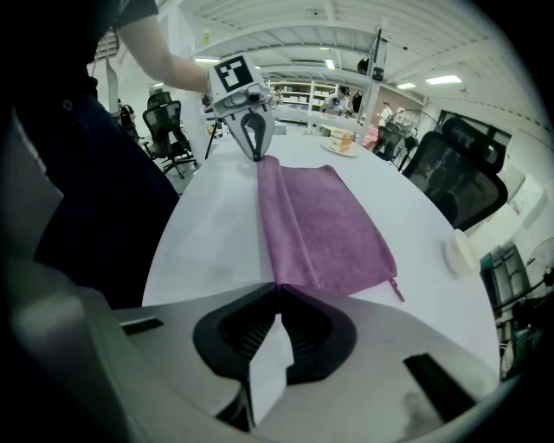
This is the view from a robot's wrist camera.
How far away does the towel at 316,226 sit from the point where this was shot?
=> approx. 19.5 cm
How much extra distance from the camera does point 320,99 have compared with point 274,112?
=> approx. 264.1 cm
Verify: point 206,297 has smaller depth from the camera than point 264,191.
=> yes
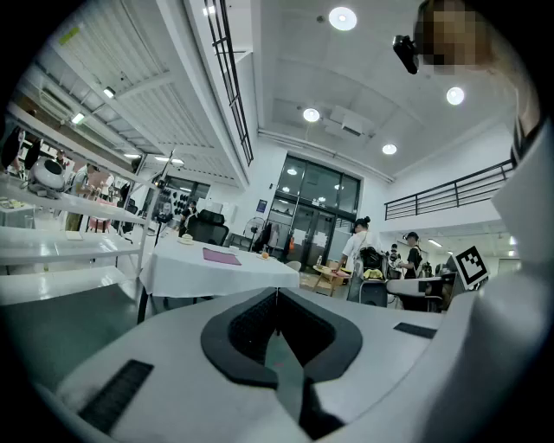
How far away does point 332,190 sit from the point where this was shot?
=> approx. 524.7 cm
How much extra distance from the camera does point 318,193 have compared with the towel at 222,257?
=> approx. 418.9 cm
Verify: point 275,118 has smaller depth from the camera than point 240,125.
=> no
